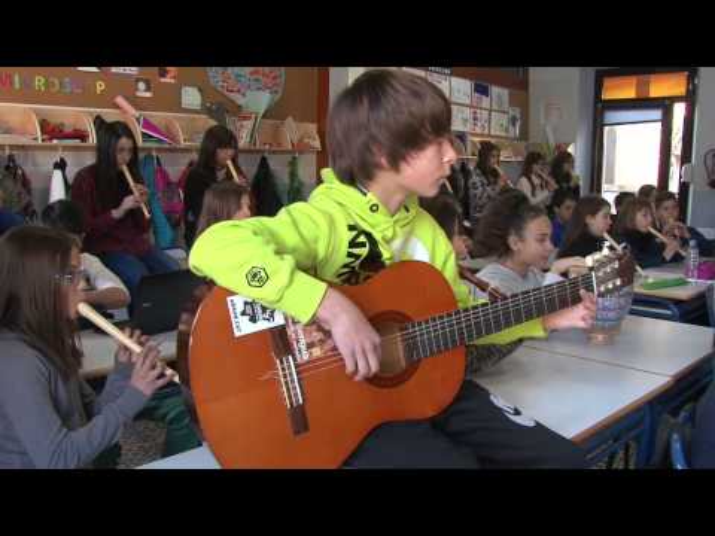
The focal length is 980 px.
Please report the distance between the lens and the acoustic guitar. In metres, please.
1.85 m
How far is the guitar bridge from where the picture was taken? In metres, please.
1.83 m
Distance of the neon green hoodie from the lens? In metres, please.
2.00 m
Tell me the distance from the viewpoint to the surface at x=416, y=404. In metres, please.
1.97 m
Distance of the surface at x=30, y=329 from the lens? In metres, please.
2.08 m
